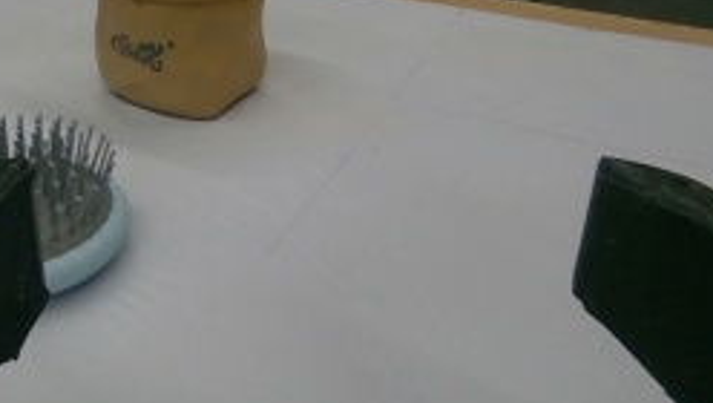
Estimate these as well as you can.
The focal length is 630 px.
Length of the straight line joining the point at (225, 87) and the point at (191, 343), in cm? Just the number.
14.3

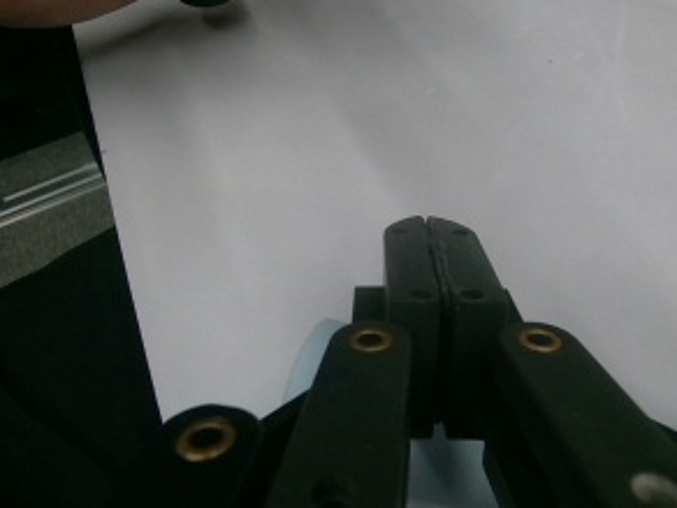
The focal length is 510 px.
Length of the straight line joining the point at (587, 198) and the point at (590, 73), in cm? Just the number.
5.7

